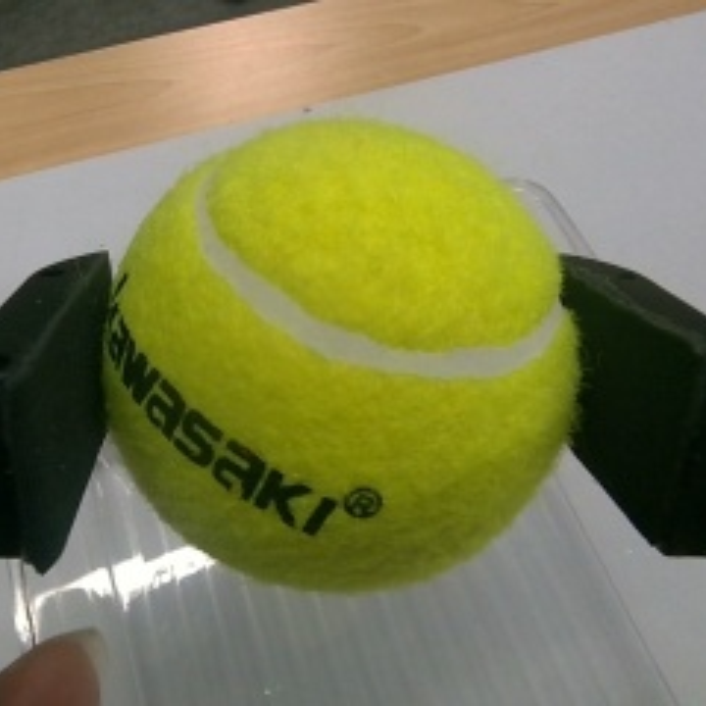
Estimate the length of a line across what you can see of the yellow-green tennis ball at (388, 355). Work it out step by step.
Real span ≈ 6.8 cm
Endpoints: (107, 355), (575, 355)
Span in the image = 575 - 107 = 468 px
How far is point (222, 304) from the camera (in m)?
0.081
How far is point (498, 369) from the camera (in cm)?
8.2
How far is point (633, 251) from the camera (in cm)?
26.2
